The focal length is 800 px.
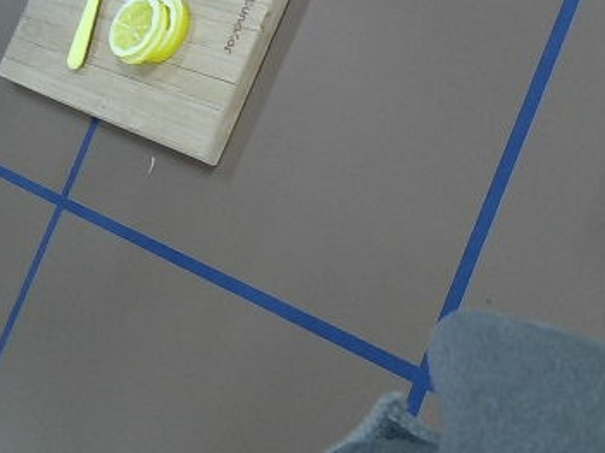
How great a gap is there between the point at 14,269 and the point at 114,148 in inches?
5.92

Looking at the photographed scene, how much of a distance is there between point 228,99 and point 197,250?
0.387 ft

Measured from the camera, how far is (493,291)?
461mm

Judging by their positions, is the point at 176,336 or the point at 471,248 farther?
the point at 176,336

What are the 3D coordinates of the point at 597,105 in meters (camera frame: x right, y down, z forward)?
(0.168, -0.069, 0.448)

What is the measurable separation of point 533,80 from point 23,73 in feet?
1.71

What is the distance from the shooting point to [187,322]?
23.47 inches

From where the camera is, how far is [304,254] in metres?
0.55

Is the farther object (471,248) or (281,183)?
(281,183)

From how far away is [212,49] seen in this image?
0.63 m

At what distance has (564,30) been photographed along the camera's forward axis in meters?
0.47

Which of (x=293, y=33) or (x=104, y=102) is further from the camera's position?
(x=104, y=102)

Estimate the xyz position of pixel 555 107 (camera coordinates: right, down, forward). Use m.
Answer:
(0.149, -0.070, 0.463)

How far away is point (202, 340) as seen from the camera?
583 mm

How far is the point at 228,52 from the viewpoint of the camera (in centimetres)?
61.9

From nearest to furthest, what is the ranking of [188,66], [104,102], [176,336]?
[176,336] → [188,66] → [104,102]

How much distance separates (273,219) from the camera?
1.872 ft

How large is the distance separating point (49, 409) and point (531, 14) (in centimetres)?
48.0

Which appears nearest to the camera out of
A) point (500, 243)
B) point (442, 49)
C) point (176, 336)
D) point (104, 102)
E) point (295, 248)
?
point (500, 243)

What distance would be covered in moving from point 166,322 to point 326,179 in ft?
0.55

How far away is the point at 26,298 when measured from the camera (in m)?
0.71

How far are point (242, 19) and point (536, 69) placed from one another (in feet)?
0.81

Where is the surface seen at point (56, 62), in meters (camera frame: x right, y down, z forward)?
(-0.234, -0.156, 0.753)
